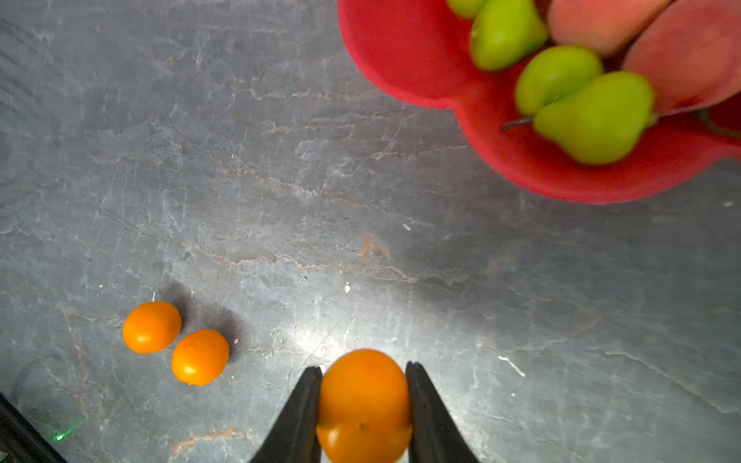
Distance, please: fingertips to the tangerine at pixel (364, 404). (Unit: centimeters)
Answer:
2.0 centimeters
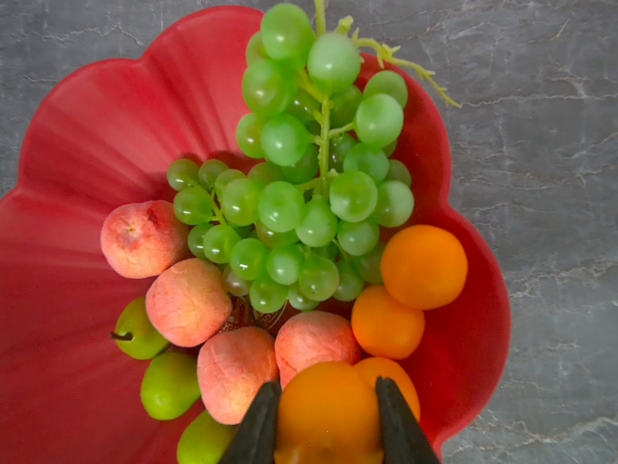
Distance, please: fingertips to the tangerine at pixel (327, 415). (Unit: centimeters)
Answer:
1.9 centimeters
